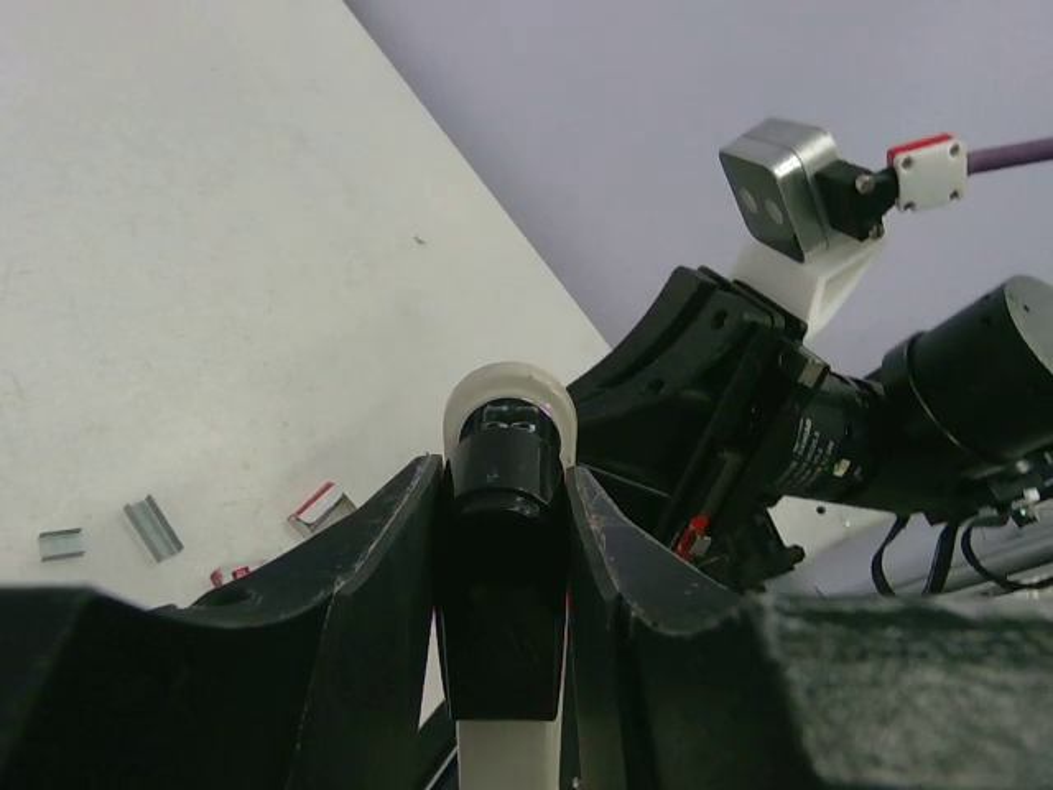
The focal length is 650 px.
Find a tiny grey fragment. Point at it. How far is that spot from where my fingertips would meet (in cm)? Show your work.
Where the fingertips would meet: at (501, 477), depth ≈ 14.9 cm
Tiny grey fragment: at (143, 514), depth ≈ 34.8 cm
Forward = object depth - fingertip depth = 34.8 - 14.9 = 19.9 cm
Right of the fingertips ≈ -20.1 cm
Down from the fingertips ≈ 4.4 cm
Distance = √(forward² + right² + down²) = √(19.9² + (-20.1)² + 4.4²) = 28.6 cm
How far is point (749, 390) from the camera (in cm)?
22.8
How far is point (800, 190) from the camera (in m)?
0.21
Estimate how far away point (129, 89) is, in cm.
49.9
